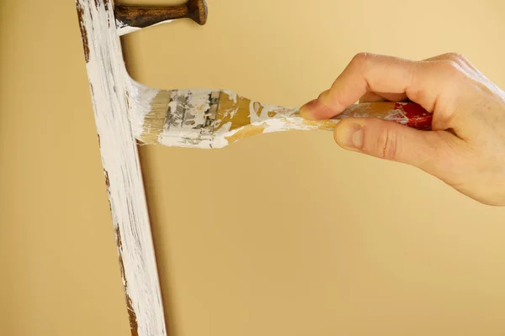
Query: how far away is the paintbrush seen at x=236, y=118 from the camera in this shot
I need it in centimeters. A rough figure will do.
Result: approximately 42 centimeters
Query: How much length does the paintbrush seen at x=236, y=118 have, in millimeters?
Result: approximately 190 millimeters
